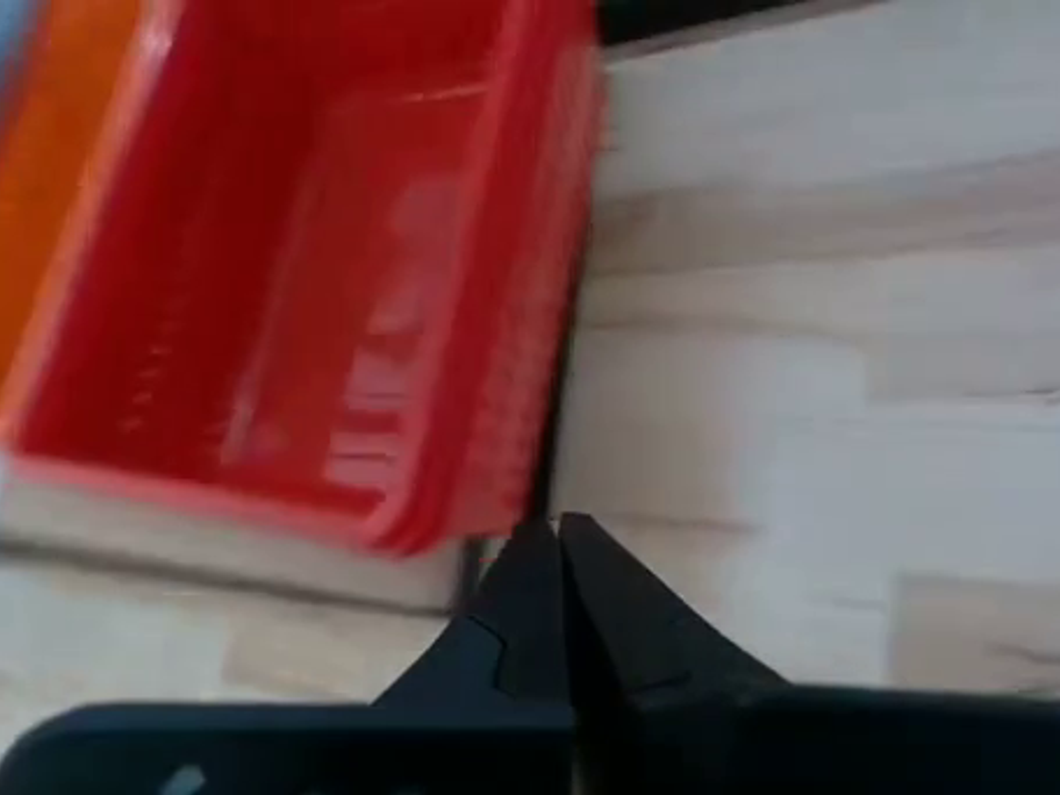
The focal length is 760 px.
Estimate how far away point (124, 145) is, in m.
0.23
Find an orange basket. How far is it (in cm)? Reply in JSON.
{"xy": [91, 68], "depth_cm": 30.0}
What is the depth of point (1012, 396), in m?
0.19
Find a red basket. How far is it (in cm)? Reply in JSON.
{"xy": [291, 382], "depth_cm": 27.7}
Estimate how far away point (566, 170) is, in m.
0.23
